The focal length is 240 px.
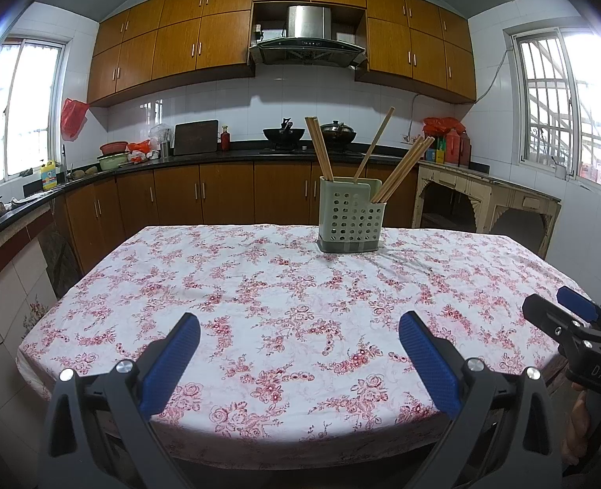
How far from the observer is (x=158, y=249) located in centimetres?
47.1

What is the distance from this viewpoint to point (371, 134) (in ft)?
6.495

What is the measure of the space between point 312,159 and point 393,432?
5.077ft

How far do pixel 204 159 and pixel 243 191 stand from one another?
35.8 centimetres

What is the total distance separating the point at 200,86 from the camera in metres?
1.721

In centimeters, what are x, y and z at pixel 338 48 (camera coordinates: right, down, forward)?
(27.5, -142.6, 131.6)

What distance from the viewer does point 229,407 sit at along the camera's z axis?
177 millimetres

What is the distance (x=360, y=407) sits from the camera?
7.17 inches

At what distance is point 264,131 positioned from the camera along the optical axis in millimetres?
1649

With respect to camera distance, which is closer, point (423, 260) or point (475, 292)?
point (475, 292)

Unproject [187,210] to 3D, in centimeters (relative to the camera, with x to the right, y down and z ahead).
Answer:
(-81.0, -24.7, 159.6)

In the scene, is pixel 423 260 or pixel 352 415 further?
pixel 423 260

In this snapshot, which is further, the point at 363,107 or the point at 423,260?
the point at 363,107

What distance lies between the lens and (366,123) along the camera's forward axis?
1.942 m

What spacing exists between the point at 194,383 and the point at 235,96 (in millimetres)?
2198

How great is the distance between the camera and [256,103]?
6.003 feet

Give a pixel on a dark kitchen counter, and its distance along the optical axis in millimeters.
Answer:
(207, 157), 1520 millimeters

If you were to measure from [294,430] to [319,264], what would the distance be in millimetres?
306

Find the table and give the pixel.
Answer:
(104,291)

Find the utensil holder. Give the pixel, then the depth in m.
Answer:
[351, 216], 0.458 m
